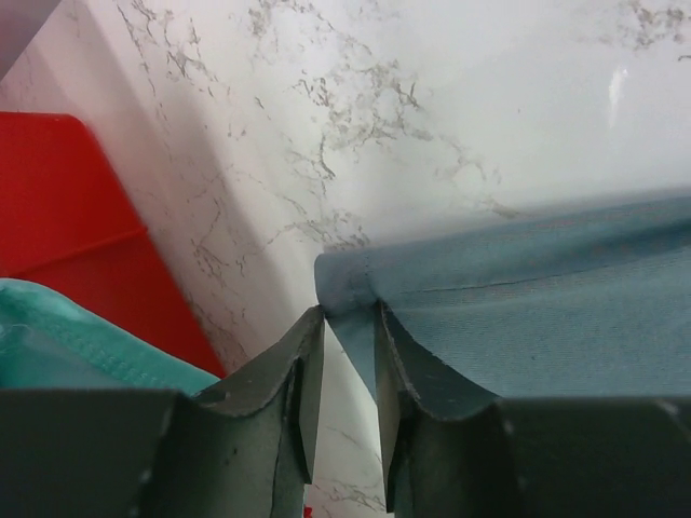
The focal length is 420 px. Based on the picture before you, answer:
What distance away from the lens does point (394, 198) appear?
137 mm

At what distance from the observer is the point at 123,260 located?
0.551ft

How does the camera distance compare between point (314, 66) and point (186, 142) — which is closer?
point (314, 66)

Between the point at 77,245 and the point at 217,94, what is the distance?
74mm

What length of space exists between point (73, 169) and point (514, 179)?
0.532ft

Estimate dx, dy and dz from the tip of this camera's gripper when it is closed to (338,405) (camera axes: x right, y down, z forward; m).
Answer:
(-0.004, 0.042, 0.029)

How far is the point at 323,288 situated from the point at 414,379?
0.263 ft

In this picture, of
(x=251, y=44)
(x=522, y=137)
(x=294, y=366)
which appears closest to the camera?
(x=294, y=366)

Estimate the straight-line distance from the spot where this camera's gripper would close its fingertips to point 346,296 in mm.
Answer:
7

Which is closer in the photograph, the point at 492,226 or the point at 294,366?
the point at 294,366

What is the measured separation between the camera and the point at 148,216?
0.611 ft

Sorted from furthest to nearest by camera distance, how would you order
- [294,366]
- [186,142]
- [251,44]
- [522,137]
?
[186,142], [251,44], [522,137], [294,366]

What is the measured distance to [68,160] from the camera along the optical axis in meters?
0.17

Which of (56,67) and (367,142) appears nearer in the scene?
(367,142)

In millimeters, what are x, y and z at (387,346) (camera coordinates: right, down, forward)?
(9, 22, 106)

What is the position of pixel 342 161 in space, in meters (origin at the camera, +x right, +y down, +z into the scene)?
(-0.003, -0.033, 0.140)

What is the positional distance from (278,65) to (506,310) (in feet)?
0.35

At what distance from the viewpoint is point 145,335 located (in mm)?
164

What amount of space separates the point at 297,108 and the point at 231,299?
0.283 ft

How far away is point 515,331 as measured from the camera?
0.13m

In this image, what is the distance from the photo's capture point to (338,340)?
16.4 cm

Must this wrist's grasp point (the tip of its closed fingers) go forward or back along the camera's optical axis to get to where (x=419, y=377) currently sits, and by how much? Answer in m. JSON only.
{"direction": "back", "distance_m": 0.065}

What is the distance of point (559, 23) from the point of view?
10.4cm

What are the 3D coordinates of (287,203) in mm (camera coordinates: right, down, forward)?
(-23, -21, 155)

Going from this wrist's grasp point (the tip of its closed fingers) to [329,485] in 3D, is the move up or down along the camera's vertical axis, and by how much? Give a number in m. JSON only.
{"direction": "down", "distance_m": 0.087}

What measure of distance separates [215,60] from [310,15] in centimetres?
4.0

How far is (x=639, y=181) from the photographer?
0.11 metres
